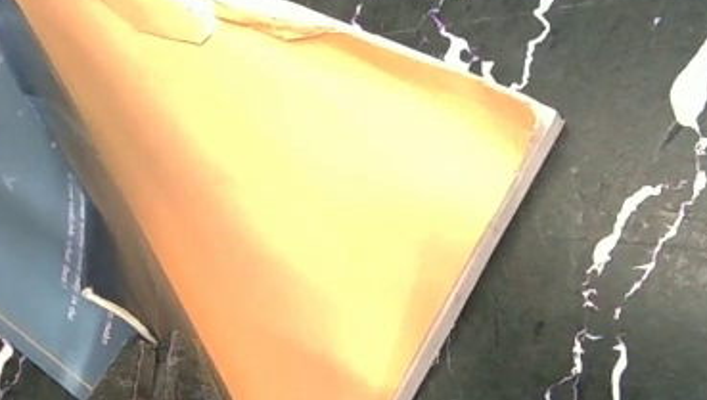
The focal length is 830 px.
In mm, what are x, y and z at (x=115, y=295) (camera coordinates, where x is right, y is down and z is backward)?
(-75, 30, -254)

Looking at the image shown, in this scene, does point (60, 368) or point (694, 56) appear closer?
point (694, 56)

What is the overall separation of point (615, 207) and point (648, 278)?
0.020m

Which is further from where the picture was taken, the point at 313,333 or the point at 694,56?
the point at 313,333

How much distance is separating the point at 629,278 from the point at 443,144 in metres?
0.060

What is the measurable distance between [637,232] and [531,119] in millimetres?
40

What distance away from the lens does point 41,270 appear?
0.267 meters

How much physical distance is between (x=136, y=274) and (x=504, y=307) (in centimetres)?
11.1

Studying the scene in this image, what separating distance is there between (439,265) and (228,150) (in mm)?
78

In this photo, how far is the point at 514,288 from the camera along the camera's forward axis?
0.237 m

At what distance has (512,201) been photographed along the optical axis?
23.8 cm

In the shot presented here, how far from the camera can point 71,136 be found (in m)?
0.264

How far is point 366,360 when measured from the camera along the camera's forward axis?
0.244 meters

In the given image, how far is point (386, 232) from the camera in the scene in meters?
0.247

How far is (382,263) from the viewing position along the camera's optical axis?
246mm

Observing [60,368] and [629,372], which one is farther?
[60,368]

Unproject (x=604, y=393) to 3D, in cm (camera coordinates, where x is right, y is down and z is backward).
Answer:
(6.3, 5.0, -22.6)

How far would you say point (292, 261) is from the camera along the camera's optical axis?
0.256 metres

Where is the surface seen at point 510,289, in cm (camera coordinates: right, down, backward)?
(4.2, 2.5, -23.7)

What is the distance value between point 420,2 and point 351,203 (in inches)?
2.47

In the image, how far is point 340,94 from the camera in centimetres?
25.8
